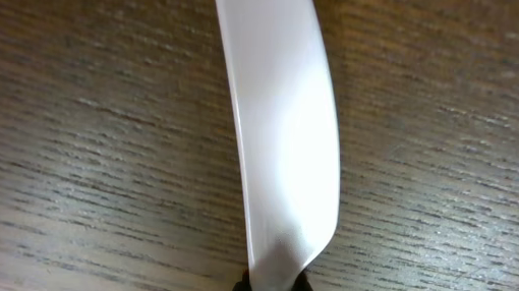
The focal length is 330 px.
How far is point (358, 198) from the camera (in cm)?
7.9
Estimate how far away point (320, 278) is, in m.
0.093
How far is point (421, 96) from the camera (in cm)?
6.6
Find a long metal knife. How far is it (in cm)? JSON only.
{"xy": [276, 57], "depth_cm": 6.3}
